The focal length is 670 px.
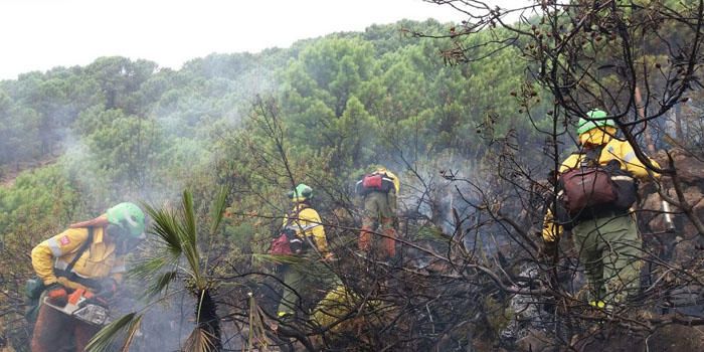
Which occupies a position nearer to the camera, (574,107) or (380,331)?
(574,107)

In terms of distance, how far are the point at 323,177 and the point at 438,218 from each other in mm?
3147

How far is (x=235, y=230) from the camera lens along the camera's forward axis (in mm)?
9000

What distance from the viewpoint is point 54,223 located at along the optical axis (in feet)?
35.1

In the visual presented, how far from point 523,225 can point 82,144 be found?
52.2ft

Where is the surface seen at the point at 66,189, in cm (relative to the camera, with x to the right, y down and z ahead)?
(-643, 31, 1502)

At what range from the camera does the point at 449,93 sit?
12.8 metres

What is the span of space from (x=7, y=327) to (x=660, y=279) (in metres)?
8.80

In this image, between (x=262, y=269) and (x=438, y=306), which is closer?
(x=438, y=306)

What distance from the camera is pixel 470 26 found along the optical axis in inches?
136

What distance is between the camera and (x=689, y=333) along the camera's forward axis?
4.19m

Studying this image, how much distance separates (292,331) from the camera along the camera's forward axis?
4.36 meters

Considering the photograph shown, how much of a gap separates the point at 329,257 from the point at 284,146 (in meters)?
7.08

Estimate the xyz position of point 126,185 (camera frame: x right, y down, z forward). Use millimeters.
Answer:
(-4726, 200, 13953)

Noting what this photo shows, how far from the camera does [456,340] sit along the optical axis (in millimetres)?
5246

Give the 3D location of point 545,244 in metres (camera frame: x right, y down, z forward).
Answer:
(1.25, 0.44, 4.30)

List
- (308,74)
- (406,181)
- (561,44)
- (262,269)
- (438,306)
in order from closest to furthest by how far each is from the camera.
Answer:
(561,44) → (438,306) → (262,269) → (406,181) → (308,74)

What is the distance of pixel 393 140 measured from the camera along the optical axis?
11.6 m

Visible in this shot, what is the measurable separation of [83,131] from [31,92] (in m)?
9.72

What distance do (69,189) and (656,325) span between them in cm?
1383

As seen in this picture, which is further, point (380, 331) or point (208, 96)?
point (208, 96)

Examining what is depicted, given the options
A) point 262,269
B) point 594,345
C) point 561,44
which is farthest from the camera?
point 262,269

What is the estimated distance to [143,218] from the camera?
7207 millimetres
